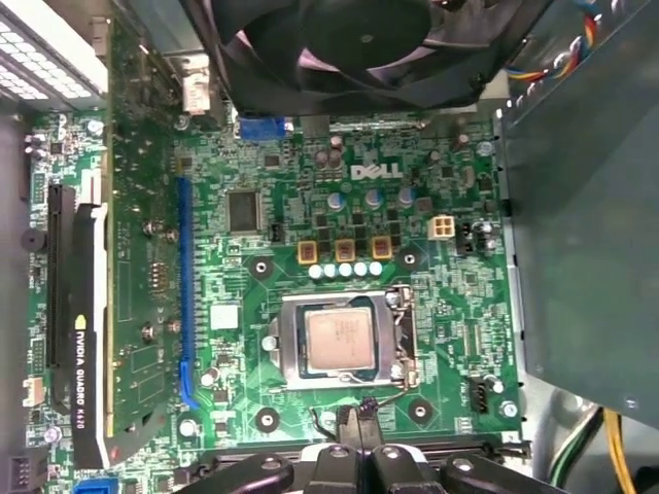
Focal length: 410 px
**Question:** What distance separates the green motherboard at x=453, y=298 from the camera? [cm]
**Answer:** 21 centimetres

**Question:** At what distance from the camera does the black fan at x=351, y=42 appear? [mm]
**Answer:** 118 millimetres

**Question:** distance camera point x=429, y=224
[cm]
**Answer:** 20 centimetres

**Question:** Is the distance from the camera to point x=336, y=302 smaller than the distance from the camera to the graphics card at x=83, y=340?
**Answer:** no

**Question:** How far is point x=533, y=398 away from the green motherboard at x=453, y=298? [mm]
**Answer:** 68 millimetres

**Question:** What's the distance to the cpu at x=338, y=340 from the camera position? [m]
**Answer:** 0.20 metres

